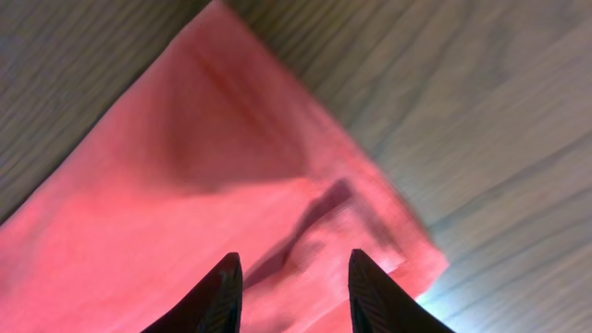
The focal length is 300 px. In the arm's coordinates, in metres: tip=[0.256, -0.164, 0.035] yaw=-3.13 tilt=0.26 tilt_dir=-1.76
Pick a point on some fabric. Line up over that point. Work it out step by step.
Fabric: pixel (215, 170)
Spot straight below the gripper: (288, 226)
Error right in the picture ≈ -0.033 m
Error up in the picture ≈ 0.025 m
Picture right, in the arm's axes = (cos(yaw), sin(yaw)) = (cos(-3.13), sin(-3.13)) = (-1.000, -0.012)
Picture up, in the arm's axes = (-sin(yaw), cos(yaw)) = (0.012, -1.000)
Move = error right · picture right + error up · picture up = -0.033 · (-1.000, -0.012) + 0.025 · (0.012, -1.000) = (0.033, -0.025) m
Target = tip + move = (0.256, -0.164) + (0.033, -0.025) = (0.289, -0.189) m
Distance to move = √(0.033² + (-0.025)²) = 0.041 m
Lined up before the move (within 0.02 m)? 0.041 ≥ 0.02, so no
